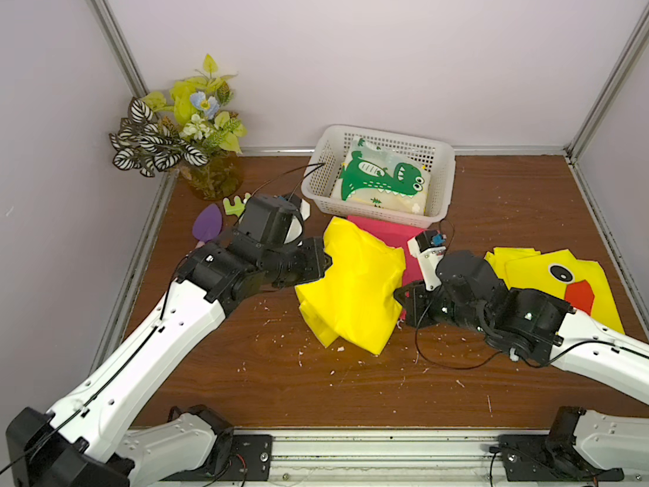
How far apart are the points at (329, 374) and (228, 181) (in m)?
0.575
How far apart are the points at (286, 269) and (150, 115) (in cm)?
55.9
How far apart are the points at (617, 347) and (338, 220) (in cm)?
46.4
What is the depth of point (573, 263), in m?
0.986
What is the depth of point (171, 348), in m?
0.452
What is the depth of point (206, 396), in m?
0.814
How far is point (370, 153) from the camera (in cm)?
113.2
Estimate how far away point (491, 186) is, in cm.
115.7
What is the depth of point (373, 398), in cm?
82.0
